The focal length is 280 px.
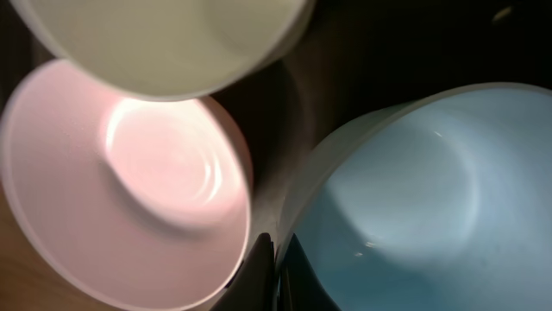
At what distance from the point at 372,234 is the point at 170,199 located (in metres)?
0.116

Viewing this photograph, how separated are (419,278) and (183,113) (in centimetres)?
14.9

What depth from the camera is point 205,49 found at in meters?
0.141

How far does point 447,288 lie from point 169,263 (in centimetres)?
14.4

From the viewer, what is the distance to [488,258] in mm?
129

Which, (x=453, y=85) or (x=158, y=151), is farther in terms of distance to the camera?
(x=158, y=151)

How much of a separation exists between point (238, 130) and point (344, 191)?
0.209 feet

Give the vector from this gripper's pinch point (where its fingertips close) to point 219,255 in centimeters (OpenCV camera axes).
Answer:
(-2.8, 1.8, 5.2)

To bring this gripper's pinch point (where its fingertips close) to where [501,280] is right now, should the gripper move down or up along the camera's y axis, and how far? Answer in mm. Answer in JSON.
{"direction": "down", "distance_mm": 22}

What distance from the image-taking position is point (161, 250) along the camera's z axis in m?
0.163

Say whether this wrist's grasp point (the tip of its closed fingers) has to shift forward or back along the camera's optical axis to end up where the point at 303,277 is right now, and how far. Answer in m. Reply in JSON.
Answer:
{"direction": "back", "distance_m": 0.031}

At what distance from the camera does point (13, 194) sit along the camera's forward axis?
5.18 inches

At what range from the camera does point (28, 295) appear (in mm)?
224

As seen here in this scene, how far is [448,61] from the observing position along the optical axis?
123mm

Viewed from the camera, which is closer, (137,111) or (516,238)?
(516,238)

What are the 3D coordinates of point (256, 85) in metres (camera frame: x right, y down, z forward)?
(-0.009, -0.035, 0.143)

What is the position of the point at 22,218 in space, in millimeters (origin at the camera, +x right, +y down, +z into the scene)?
(-121, 31, 134)

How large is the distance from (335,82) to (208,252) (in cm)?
11.2

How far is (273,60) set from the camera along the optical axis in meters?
0.138

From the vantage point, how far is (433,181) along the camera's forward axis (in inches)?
5.34

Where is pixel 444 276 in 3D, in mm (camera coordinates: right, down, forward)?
(84, 60, 137)

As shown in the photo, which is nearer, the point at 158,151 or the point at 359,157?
the point at 359,157

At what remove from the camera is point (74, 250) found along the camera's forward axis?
0.472 feet

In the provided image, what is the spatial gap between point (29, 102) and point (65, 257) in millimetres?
78

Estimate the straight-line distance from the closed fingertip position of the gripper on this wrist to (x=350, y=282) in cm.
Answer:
6.5
